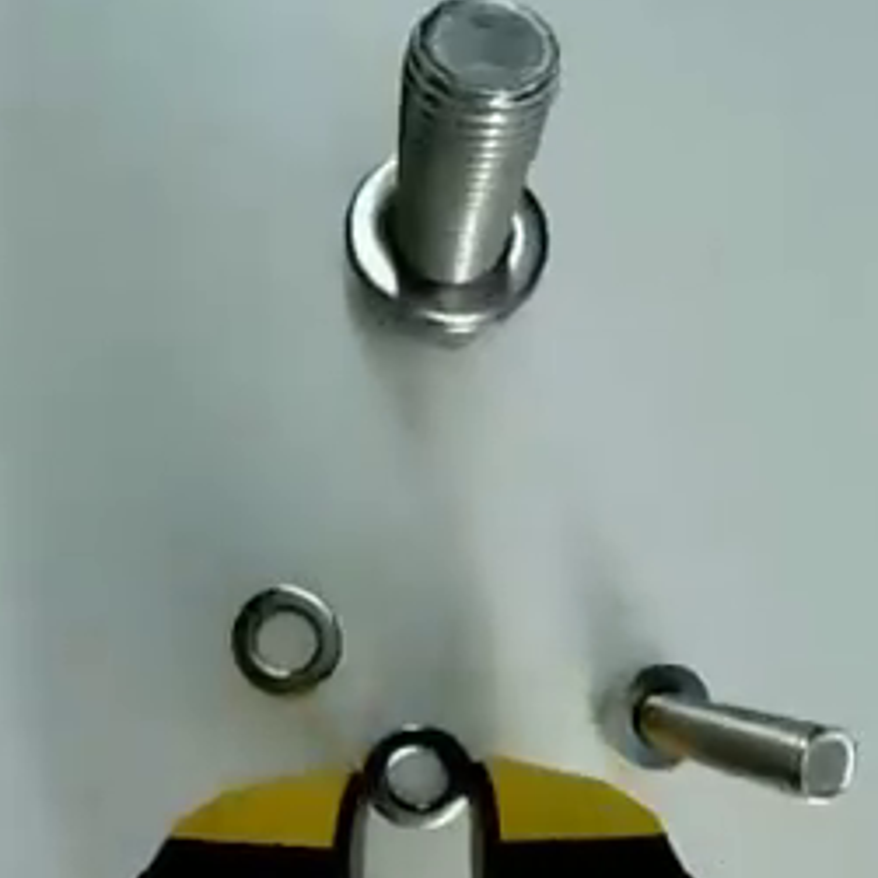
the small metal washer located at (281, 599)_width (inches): 0.8
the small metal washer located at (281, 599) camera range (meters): 0.130
